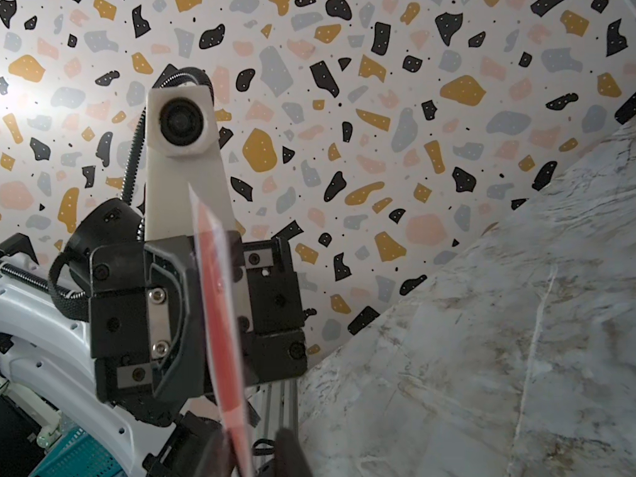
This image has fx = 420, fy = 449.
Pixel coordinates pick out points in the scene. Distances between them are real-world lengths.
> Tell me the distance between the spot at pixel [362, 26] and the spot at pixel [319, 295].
41.1 cm
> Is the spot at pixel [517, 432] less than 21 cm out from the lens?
no
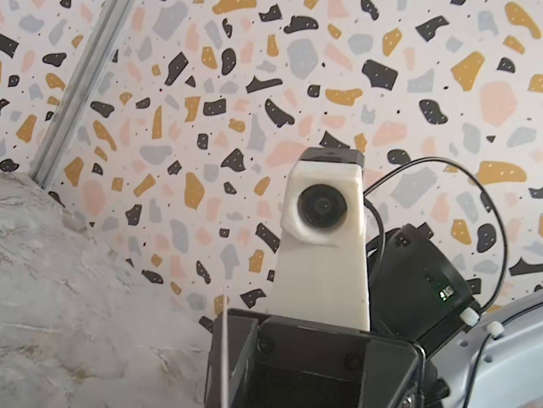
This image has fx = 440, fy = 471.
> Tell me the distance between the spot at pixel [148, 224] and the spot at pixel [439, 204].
50.1 cm
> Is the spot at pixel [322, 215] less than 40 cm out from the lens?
yes
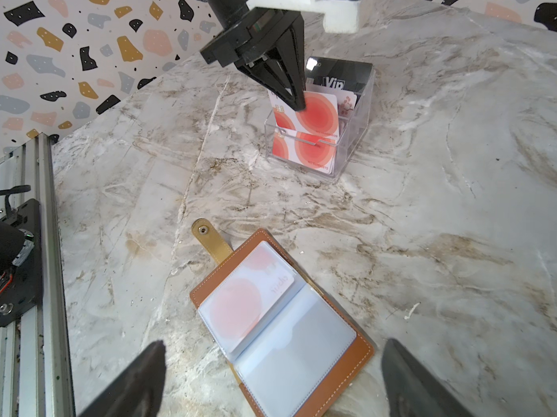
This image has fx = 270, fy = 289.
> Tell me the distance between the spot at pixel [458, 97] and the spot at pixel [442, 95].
1.9 cm
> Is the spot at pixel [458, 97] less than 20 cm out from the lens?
no
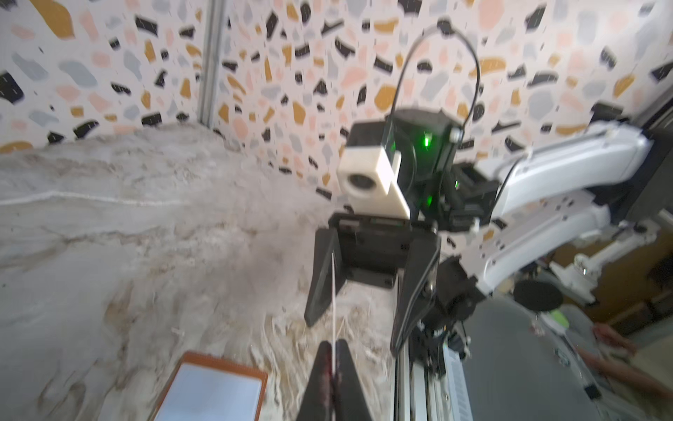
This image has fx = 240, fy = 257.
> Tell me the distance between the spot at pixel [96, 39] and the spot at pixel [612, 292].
189.6 cm
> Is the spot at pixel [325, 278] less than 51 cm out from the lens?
yes
